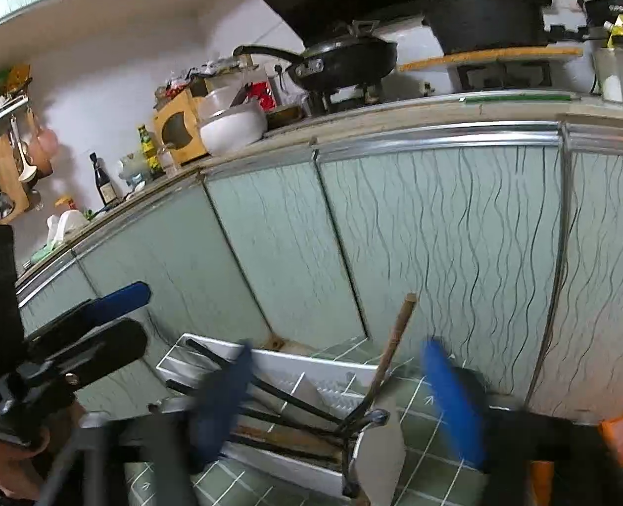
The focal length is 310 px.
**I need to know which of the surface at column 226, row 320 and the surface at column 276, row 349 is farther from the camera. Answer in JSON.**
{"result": "surface at column 276, row 349"}

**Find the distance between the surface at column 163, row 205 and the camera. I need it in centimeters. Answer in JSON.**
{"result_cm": 80.1}

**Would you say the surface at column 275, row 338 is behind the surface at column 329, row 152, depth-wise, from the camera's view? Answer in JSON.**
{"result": true}

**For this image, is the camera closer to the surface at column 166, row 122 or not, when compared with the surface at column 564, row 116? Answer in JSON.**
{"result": false}

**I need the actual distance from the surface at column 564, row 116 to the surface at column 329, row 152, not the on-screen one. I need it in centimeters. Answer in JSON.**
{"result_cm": 41.8}

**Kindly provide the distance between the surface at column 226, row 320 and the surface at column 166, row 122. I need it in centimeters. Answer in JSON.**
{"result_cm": 88.6}

